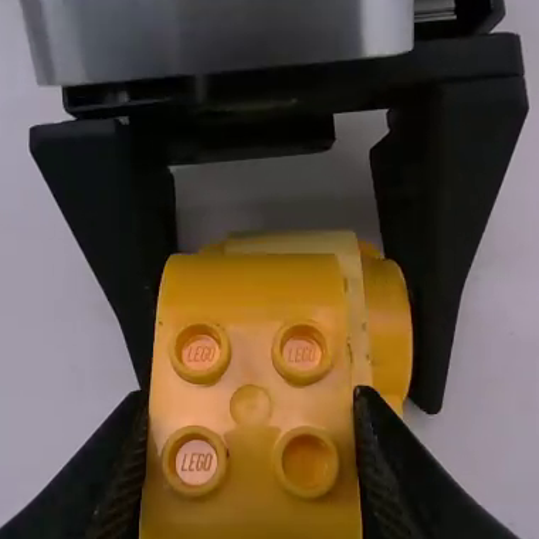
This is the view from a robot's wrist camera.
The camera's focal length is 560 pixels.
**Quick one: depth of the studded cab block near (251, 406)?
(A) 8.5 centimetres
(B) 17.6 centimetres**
A

